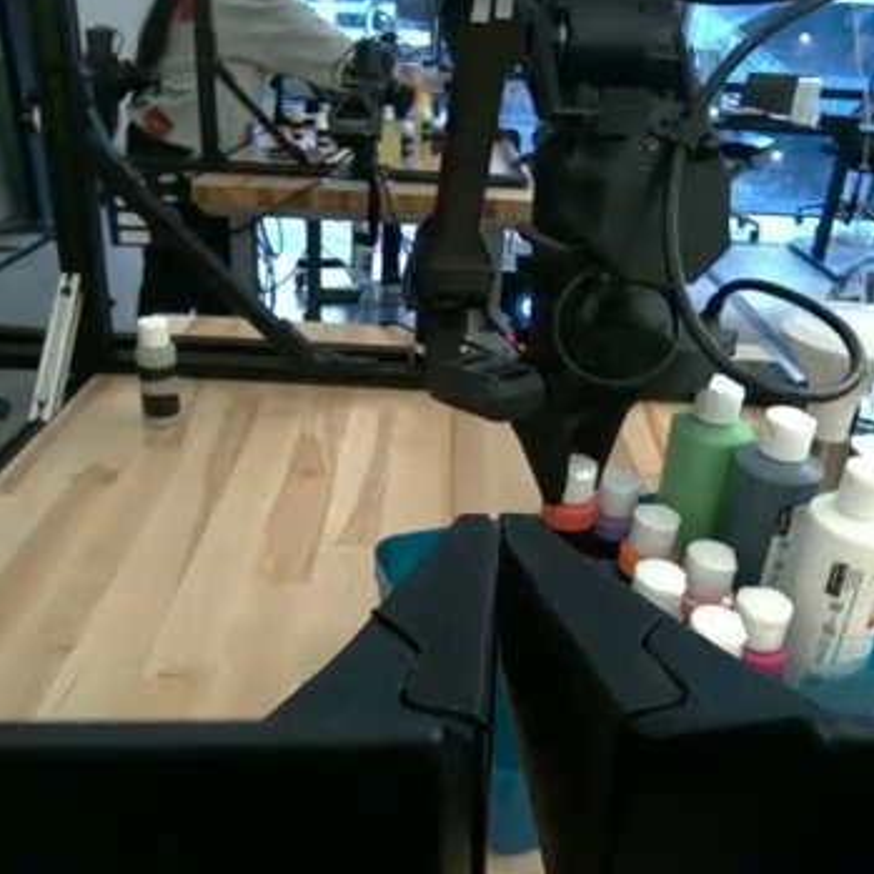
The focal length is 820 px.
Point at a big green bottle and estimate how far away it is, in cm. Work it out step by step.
Location: (707, 437)
Edge pixels: (666, 449), (730, 476)
Span in the image = √((730 - 666)² + (476 - 449)²) = 69 px
Physical span ≈ 4.1 cm
Depth = focal length × physical span / span in the image = 820 × 4.1 / 69 = 48.7 cm
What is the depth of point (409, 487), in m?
0.68
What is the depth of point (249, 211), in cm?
174.0
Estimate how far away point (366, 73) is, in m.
1.65
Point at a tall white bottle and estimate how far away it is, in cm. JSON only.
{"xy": [857, 534], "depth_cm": 39.3}
